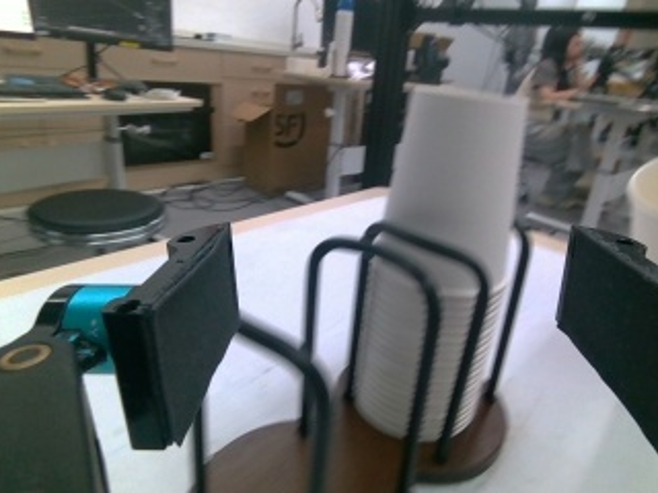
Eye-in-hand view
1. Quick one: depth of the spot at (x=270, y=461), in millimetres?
Maybe 228 millimetres.
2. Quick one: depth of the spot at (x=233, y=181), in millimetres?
Maybe 3008 millimetres.
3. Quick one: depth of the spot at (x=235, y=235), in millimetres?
Maybe 531 millimetres.
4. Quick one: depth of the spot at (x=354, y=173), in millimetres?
Maybe 2500 millimetres.
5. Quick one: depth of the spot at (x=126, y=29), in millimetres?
Maybe 1710 millimetres.
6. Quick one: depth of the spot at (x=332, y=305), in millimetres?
Maybe 399 millimetres.
